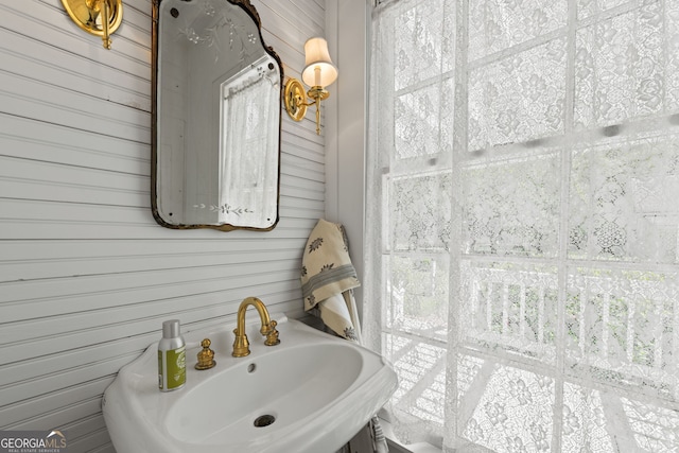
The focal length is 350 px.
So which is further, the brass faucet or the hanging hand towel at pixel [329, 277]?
hanging hand towel
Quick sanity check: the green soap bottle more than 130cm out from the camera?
no
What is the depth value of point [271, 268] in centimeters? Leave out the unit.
115.5
